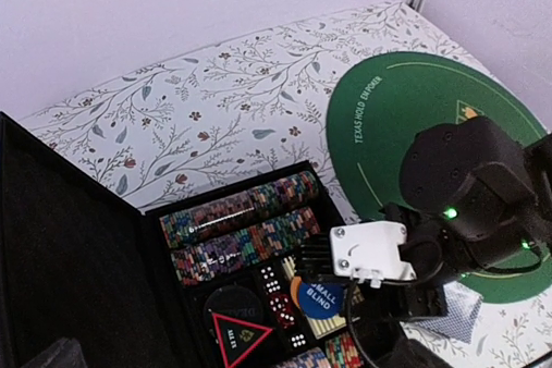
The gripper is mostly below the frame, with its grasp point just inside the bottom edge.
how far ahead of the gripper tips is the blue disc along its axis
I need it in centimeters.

I'd say 19.5 cm.

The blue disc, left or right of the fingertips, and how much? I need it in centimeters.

Should be 8.1 cm right.

